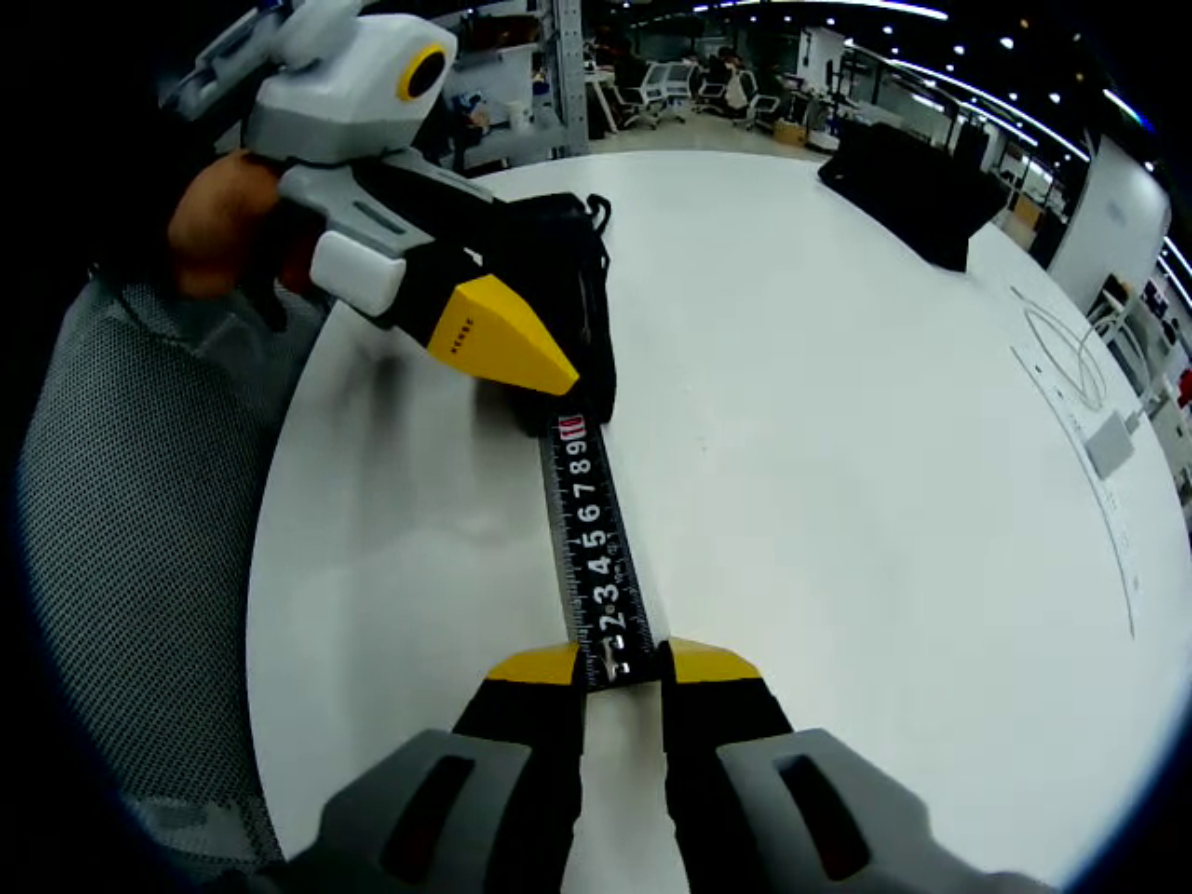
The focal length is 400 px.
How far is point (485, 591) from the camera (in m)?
0.14
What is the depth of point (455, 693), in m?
0.12
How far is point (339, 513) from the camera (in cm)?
15.6
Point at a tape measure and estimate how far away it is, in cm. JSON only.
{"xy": [598, 578], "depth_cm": 12.4}
